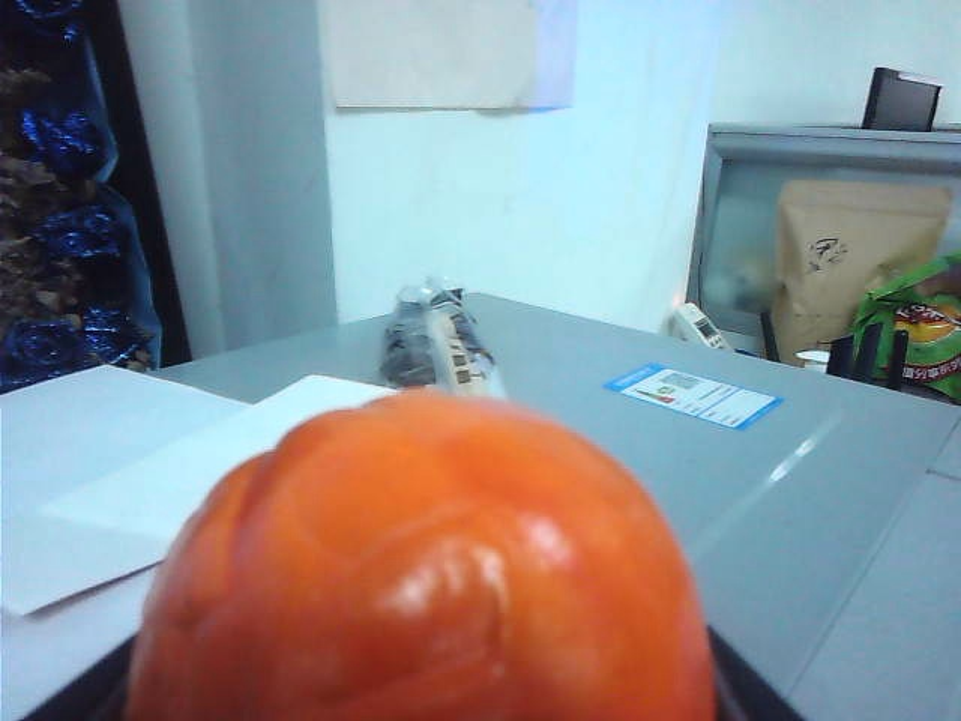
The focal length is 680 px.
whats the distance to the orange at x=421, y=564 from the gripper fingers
36 millimeters.

